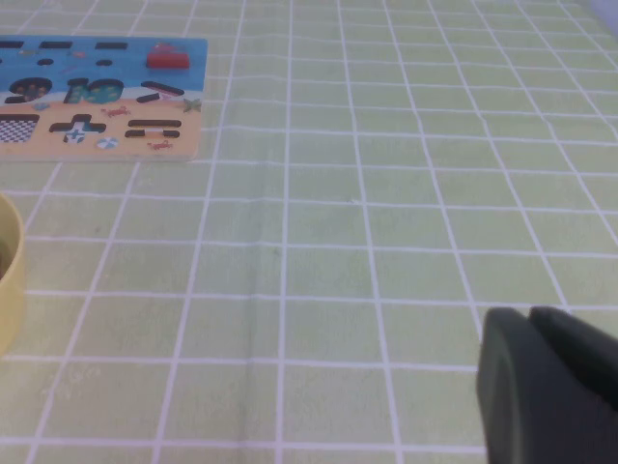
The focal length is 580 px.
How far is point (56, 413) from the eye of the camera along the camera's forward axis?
0.798ft

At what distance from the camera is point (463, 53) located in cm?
51.9

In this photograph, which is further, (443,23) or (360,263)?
(443,23)

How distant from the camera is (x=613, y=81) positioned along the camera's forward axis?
48.7 cm

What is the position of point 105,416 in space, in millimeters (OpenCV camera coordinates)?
(-81, 73, 243)

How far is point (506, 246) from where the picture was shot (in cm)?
33.0

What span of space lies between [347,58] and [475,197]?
0.666 ft

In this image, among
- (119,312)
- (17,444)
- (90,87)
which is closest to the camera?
(17,444)

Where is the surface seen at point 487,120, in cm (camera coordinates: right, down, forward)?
(13.8, -8.8, 43.4)

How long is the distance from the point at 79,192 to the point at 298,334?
0.168 m

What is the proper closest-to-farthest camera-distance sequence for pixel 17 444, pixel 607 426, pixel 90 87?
pixel 607 426 < pixel 17 444 < pixel 90 87

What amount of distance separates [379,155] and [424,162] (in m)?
0.030

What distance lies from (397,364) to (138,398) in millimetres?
115

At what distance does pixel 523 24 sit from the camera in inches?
22.47

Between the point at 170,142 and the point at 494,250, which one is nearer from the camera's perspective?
the point at 494,250

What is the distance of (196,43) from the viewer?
0.512 metres

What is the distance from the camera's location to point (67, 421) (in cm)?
24.1

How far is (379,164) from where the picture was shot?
387mm

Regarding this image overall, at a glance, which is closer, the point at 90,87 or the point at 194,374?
the point at 194,374

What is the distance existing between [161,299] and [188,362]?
43mm

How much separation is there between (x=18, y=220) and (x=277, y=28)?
13.93 inches

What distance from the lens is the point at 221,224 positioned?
33.7cm

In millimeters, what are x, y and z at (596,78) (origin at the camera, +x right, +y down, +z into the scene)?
(246, -133, 490)
